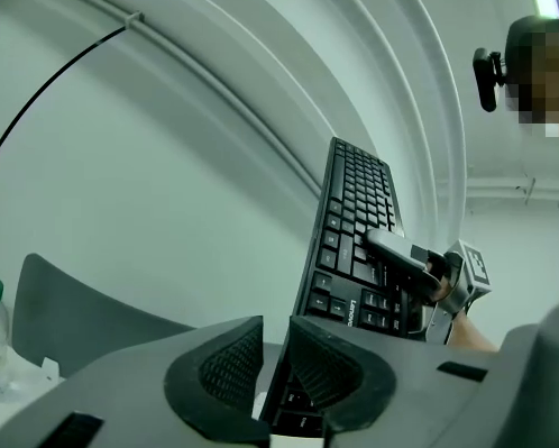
- the spot at pixel (238, 265) z distance from camera (centimeters): 66.2
- farther one between the spot at pixel (360, 91) and the spot at pixel (128, 210): spot at pixel (360, 91)
- closer: the spot at pixel (217, 349) or the spot at pixel (216, 258): spot at pixel (217, 349)
- the spot at pixel (336, 250) depth (from camera) (centimeters): 16.9
- Distance (the spot at pixel (367, 339), the spot at pixel (128, 210)) (centimeters): 64.3
